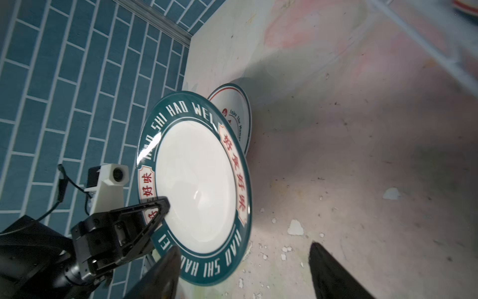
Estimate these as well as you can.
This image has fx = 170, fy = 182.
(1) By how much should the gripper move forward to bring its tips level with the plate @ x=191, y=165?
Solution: 10 centimetres.
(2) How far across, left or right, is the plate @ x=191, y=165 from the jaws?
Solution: 6 centimetres left.
